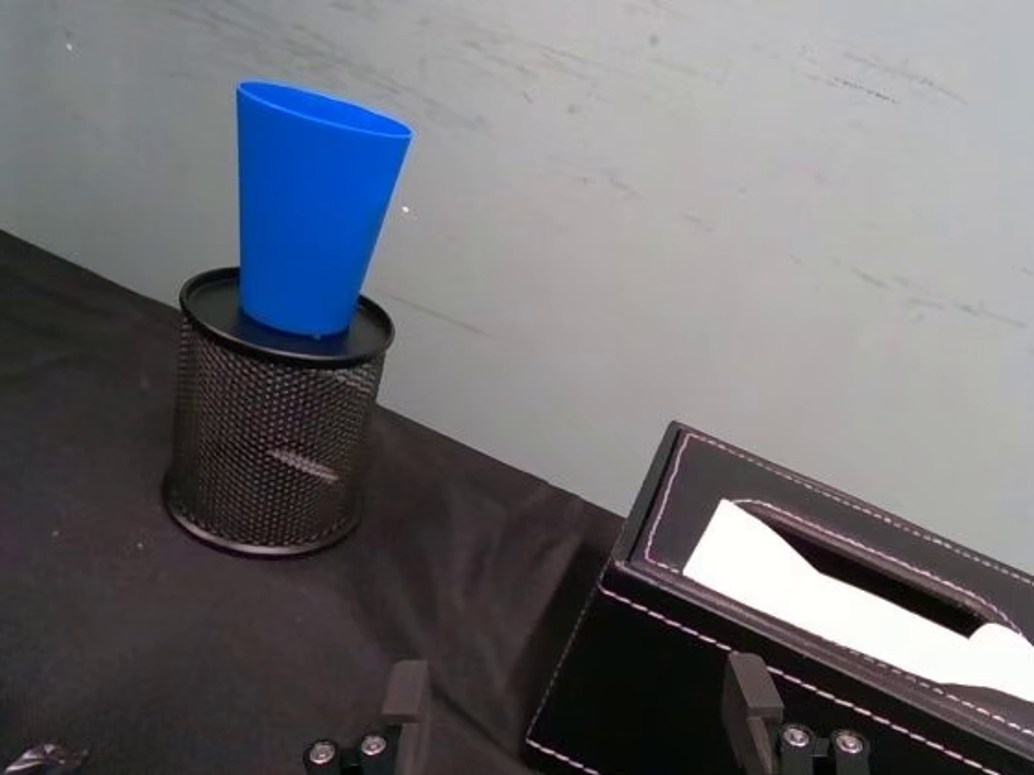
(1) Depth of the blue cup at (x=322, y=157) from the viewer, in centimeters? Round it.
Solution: 24 cm
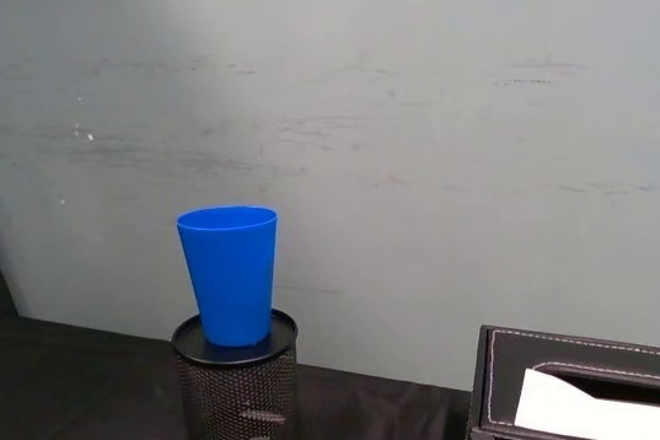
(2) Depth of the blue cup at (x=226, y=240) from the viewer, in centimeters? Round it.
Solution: 28 cm
